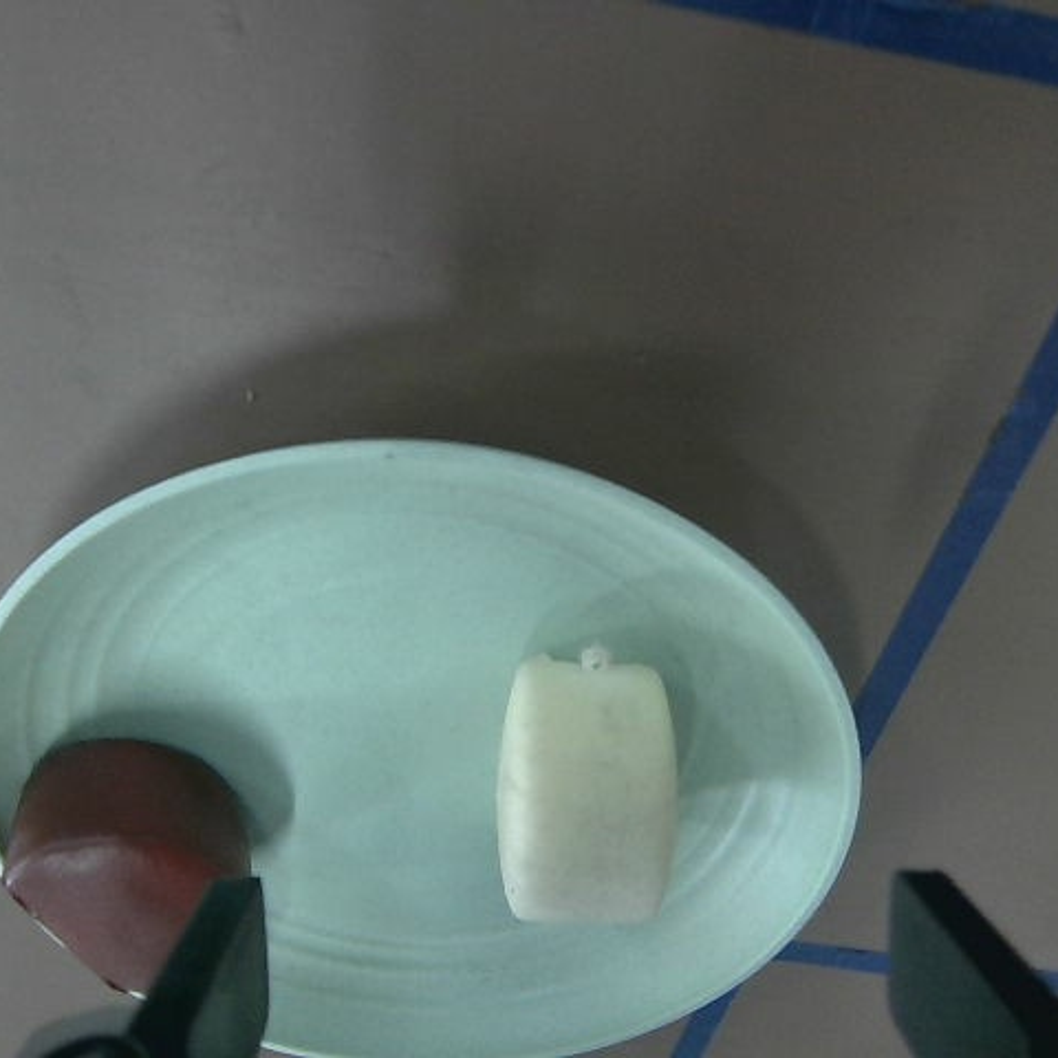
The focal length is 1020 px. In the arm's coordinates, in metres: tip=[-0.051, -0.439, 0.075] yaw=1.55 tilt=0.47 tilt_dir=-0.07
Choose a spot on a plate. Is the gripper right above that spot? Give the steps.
Plate: at (316, 616)
Where the gripper would land: (554, 609)
Gap right in the picture ~ -0.053 m
Gap up in the picture ~ -0.002 m
Picture right, in the arm's axes = (cos(yaw), sin(yaw)) = (cos(1.55), sin(1.55)) = (0.021, 1.000)
Picture up, in the arm's axes = (-sin(yaw), cos(yaw)) = (-1.000, 0.021)
Move = gap right * picture right + gap up * picture up = -0.053 * (0.021, 1.000) + (-0.002) * (-1.000, 0.021) = (0.001, -0.053) m
New position = tip + move = (-0.051, -0.439) + (0.001, -0.053) = (-0.050, -0.492) m
Length of the move = sqrt(0.001**2 + (-0.053)**2) = 0.053 m
Lined up (within 0.02 m)? 0.053 >= 0.02, so no
